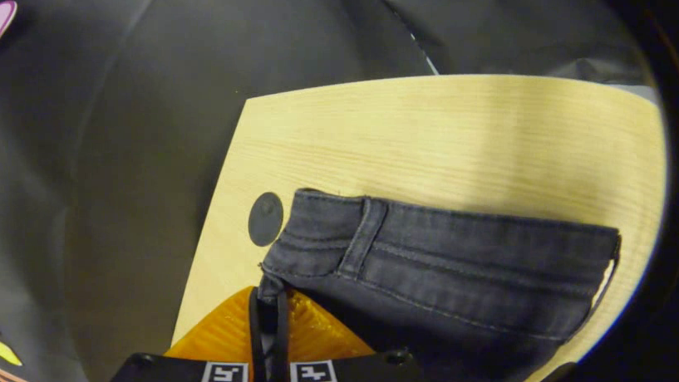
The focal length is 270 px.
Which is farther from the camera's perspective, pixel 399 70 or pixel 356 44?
pixel 399 70

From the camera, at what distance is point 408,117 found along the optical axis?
0.541ft

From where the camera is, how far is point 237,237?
0.865ft

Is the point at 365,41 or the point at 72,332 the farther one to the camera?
the point at 365,41

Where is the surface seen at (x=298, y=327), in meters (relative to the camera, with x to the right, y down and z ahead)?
(-0.014, 0.068, 0.102)

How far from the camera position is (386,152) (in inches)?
6.69

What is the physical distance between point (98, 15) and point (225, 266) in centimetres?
38.4

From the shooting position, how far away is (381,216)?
5.81 inches

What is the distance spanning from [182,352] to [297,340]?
0.150ft

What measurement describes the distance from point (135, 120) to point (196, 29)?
0.159 m

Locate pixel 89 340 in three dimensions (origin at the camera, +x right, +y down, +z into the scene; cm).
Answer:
(-34.3, 27.4, 20.2)

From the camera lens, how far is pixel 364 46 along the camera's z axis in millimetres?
403

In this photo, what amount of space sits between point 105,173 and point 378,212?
0.942 feet

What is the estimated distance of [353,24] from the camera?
1.231ft

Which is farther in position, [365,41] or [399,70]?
[399,70]

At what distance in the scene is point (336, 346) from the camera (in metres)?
0.089

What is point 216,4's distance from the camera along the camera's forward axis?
0.243m

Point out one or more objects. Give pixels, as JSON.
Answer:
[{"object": "waist", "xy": [439, 264]}]
